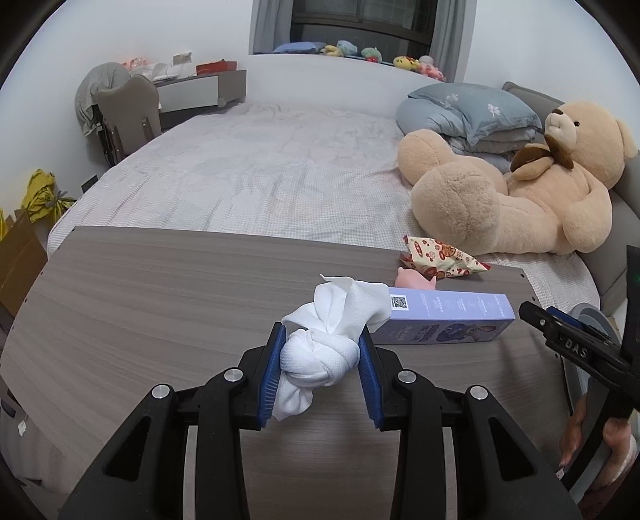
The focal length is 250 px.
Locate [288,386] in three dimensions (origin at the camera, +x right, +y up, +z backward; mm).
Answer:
(-14, -52, -97)

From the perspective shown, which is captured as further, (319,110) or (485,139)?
(319,110)

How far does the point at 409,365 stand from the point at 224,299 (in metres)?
0.179

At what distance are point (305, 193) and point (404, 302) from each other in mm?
429

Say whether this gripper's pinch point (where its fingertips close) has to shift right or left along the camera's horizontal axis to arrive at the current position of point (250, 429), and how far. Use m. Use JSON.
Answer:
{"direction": "left", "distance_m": 0.021}

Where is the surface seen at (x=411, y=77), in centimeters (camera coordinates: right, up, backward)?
(60.0, 125.7, -117.2)

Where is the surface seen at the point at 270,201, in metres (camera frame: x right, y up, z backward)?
(-0.109, 0.145, -0.514)

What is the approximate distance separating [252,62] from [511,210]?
168.9 centimetres

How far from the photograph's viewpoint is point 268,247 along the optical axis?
0.276 m

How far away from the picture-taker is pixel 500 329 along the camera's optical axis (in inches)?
7.59

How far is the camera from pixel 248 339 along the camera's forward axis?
19.5 cm

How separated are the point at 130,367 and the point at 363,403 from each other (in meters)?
0.202

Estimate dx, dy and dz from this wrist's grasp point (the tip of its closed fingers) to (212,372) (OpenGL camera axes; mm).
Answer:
(-86, -49, -40)

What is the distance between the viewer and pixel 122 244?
0.255 metres

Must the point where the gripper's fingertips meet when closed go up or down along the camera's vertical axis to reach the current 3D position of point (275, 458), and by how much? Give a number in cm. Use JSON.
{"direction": "down", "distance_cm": 9.8}

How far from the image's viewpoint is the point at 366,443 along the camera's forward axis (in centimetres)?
14.4

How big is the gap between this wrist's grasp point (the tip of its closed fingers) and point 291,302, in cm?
10.0

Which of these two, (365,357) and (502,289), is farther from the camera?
(502,289)

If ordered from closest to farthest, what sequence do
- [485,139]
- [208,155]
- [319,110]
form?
1. [208,155]
2. [485,139]
3. [319,110]

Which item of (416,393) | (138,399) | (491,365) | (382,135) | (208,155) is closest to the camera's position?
(416,393)

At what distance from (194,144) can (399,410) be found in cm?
100.2

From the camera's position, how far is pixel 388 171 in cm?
71.4

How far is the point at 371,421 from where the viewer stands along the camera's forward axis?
0.157 metres

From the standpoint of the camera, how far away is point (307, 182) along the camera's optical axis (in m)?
0.591

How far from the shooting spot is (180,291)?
0.720 ft

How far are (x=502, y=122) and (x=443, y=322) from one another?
3.541ft

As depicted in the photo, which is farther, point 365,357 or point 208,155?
point 208,155
